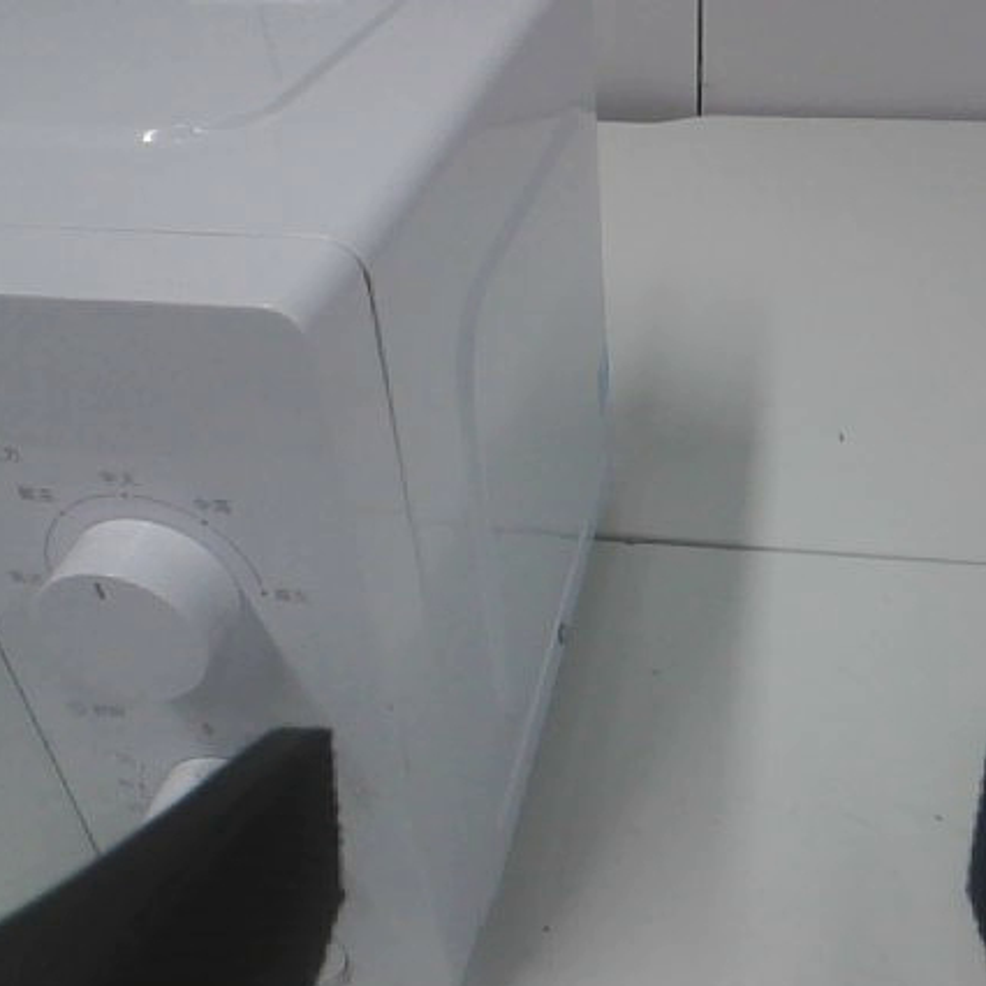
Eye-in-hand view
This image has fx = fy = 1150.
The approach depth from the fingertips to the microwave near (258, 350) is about 11.8 cm.
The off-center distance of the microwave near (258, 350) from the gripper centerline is 7.3 cm left.
